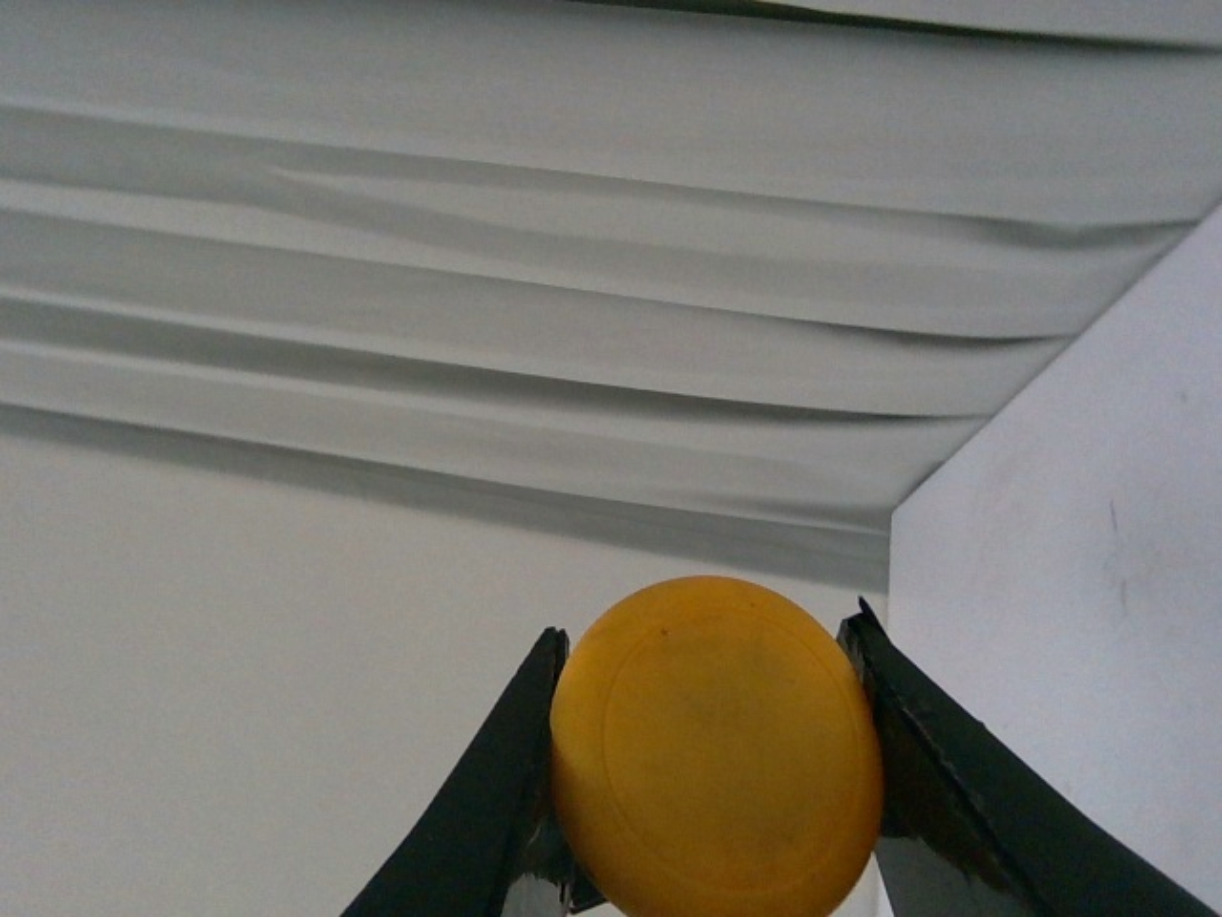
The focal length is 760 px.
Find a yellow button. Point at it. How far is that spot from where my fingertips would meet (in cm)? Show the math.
Where the fingertips would meet: pixel (672, 638), depth ≈ 10.0 cm
Yellow button: pixel (718, 765), depth ≈ 7.6 cm
Forward = object depth - fingertip depth = 7.6 - 10.0 = -2.4 cm
Right of the fingertips ≈ 0.3 cm
Down from the fingertips ≈ 0.7 cm
Distance = sqrt(forward^2 + right^2 + down^2) = sqrt((-2.4)^2 + 0.3^2 + 0.7^2) = 2.5 cm
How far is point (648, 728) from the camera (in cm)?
7.7
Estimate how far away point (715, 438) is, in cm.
69.3
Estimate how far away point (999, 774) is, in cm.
7.0
